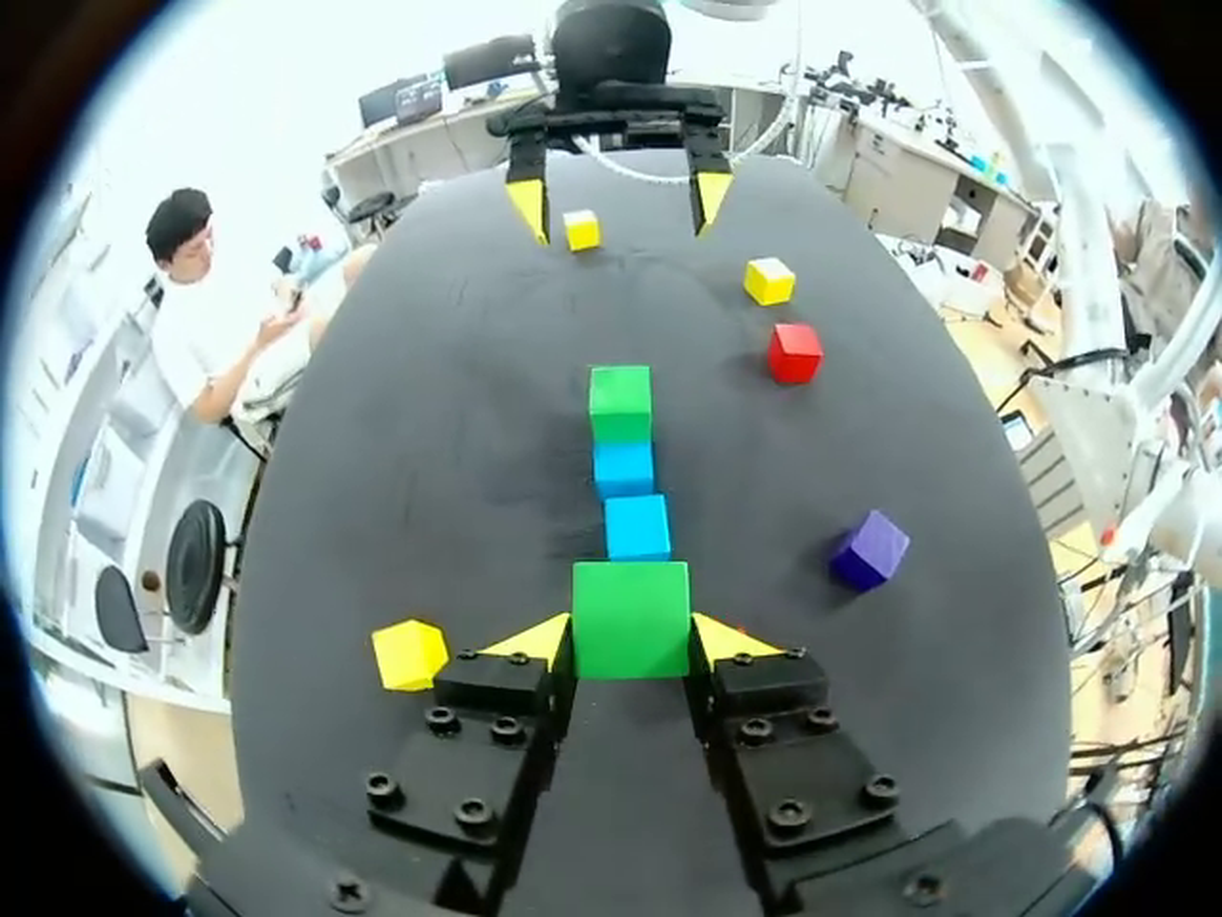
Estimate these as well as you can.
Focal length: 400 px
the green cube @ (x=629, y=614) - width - 3.2 cm
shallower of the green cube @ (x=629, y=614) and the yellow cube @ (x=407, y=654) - The green cube
